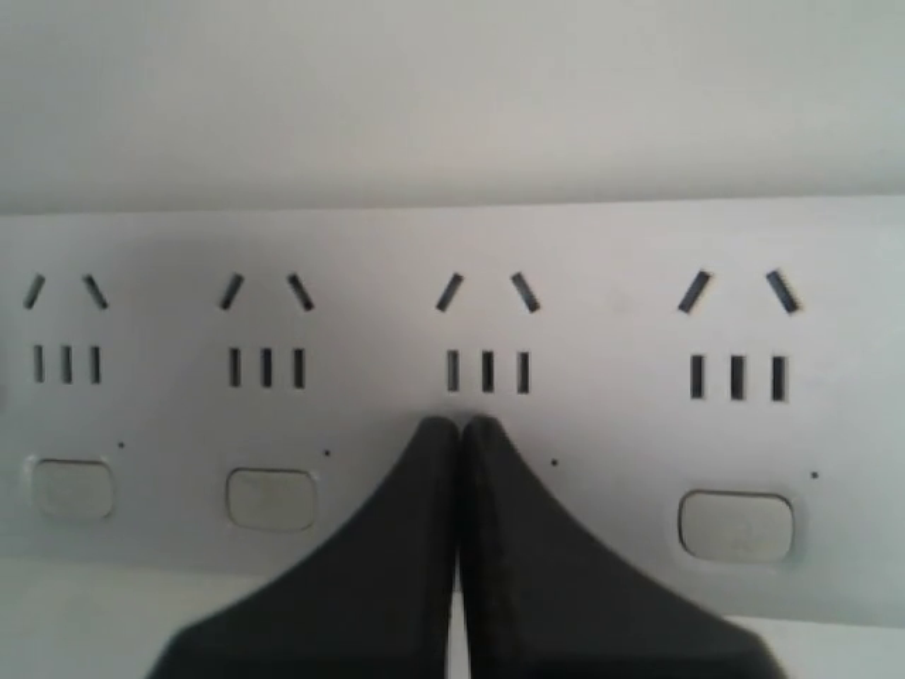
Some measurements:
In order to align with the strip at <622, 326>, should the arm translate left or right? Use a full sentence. For alignment with the strip at <622, 326>, the direction of travel is right.
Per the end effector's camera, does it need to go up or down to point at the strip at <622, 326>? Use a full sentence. Aiming the end effector at the strip at <622, 326> requires, in the camera image, a move up.
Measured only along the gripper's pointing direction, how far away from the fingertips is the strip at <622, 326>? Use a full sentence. Projected onto the approach axis, the distance from the fingertips to the strip at <622, 326> comes to 5 mm.
